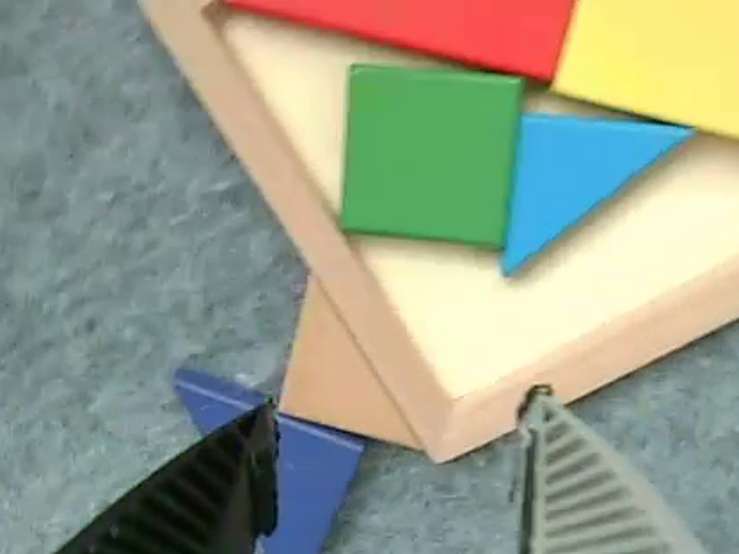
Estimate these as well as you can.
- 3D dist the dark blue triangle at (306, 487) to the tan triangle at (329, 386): 2.6 cm
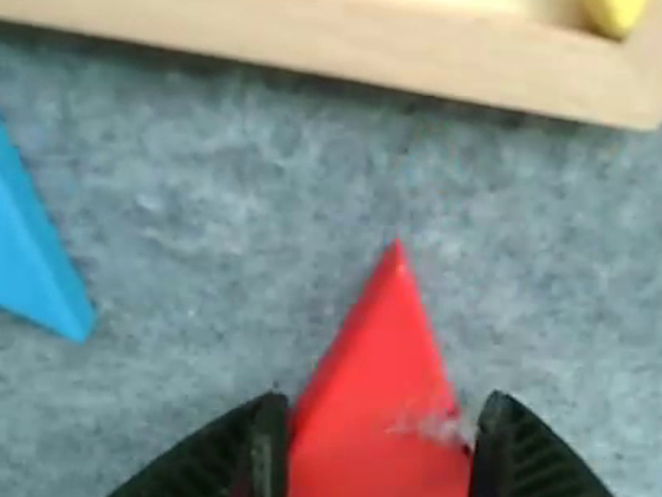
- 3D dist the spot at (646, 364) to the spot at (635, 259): 2.2 cm
